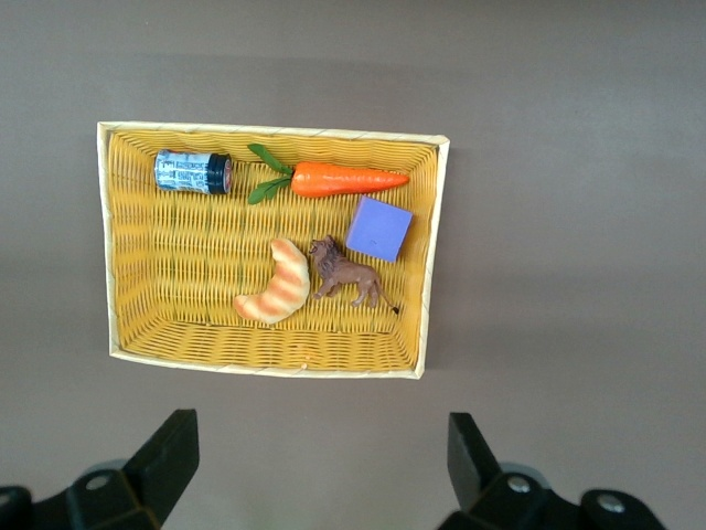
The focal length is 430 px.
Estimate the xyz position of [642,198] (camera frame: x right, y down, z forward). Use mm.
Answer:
(375, -90, 553)

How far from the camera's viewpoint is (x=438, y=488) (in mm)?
628

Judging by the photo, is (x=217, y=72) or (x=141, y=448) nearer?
(x=141, y=448)

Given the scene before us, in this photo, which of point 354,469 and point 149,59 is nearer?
point 149,59

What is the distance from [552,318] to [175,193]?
1.715 feet

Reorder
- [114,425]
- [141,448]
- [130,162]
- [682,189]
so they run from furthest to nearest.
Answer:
[114,425] > [682,189] > [130,162] > [141,448]

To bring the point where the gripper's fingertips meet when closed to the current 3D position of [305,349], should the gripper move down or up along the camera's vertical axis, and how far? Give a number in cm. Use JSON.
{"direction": "down", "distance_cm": 4.7}

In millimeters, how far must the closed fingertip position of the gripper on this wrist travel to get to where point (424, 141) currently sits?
383

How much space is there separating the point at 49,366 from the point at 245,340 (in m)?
0.284

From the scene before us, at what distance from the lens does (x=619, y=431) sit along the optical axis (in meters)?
0.613

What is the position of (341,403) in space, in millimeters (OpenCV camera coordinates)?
(-20, 193, 601)

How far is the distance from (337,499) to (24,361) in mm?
482

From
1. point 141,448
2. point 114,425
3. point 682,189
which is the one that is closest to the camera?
point 141,448

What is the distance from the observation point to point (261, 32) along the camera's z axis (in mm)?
510

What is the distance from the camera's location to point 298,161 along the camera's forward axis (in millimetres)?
526

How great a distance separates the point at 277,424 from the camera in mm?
606

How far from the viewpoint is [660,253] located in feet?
1.857

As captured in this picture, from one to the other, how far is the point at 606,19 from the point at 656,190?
223 mm

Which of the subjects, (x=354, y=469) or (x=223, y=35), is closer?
(x=223, y=35)

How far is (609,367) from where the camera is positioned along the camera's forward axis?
1.949 ft

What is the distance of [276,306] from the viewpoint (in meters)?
0.532

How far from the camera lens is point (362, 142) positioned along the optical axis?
0.481 meters

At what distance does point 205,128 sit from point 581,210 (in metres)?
0.475

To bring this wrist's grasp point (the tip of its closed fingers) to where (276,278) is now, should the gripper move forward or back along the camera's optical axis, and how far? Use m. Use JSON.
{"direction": "forward", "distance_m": 0.370}

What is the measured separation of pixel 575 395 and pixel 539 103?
0.402 meters

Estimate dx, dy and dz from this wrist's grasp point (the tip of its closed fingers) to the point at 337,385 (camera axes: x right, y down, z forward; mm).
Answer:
(-15, 106, 432)

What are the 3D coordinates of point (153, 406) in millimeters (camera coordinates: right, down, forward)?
(-285, 198, 599)
